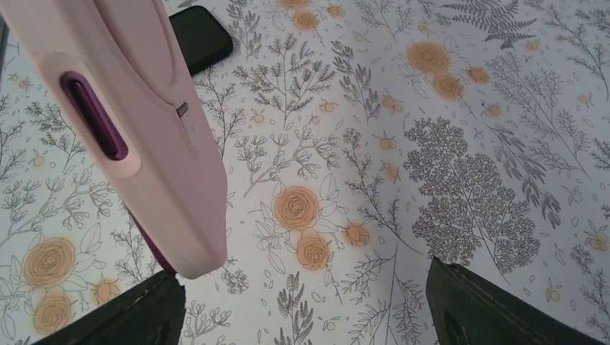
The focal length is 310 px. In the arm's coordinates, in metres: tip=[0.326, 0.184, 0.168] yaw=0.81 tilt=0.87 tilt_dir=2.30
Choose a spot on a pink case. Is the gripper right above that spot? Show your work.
Pink case: at (100, 43)
Spot straight below the gripper: (297, 301)
Gap right in the image: about -0.048 m
Gap up in the image: about 0.043 m
Image right, in the arm's axes = (cos(yaw), sin(yaw)) = (cos(0.81), sin(0.81)) = (0.689, 0.724)
Image up, in the arm's axes = (-sin(yaw), cos(yaw)) = (-0.724, 0.689)
Move = gap right * image right + gap up * image up = -0.048 * (0.689, 0.724) + 0.043 * (-0.724, 0.689) = (-0.064, -0.005) m
New position = tip + move = (0.326, 0.184) + (-0.064, -0.005) = (0.262, 0.179) m
Length of the move = sqrt((-0.064)^2 + (-0.005)^2) = 0.064 m
Lined up (within 0.02 m)? 0.064 >= 0.02, so no
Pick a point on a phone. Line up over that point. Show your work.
Phone: at (204, 39)
Spot straight below the gripper: (297, 301)
Gap right in the image: about -0.102 m
Gap up in the image: about 0.256 m
Image right, in the arm's axes = (cos(yaw), sin(yaw)) = (cos(0.81), sin(0.81)) = (0.689, 0.724)
Image up, in the arm's axes = (-sin(yaw), cos(yaw)) = (-0.724, 0.689)
Move = gap right * image right + gap up * image up = -0.102 * (0.689, 0.724) + 0.256 * (-0.724, 0.689) = (-0.256, 0.103) m
New position = tip + move = (0.326, 0.184) + (-0.256, 0.103) = (0.070, 0.287) m
Length of the move = sqrt((-0.256)^2 + 0.103^2) = 0.276 m
Already lined up (within 0.02 m)? 0.276 >= 0.02, so no
